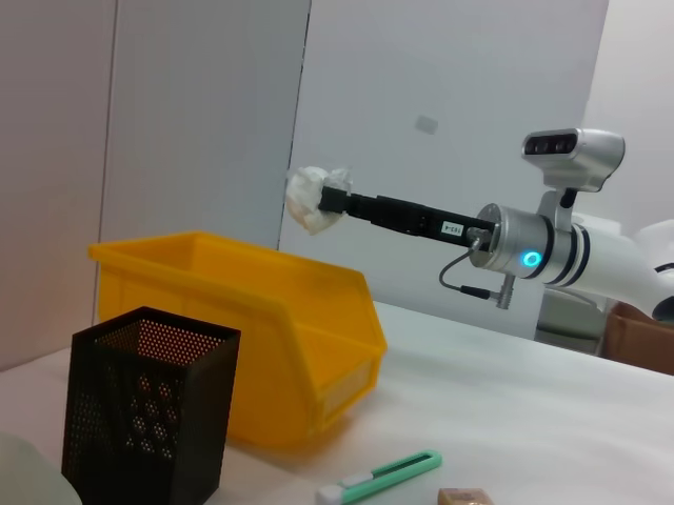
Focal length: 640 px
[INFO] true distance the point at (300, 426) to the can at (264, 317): 8.2 centimetres
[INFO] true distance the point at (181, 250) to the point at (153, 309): 19.9 centimetres
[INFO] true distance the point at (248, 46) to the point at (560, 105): 41.9 centimetres
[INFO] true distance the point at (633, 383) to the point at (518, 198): 28.4 centimetres
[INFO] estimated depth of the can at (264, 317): 45.4 centimetres
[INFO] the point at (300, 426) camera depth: 45.7 centimetres
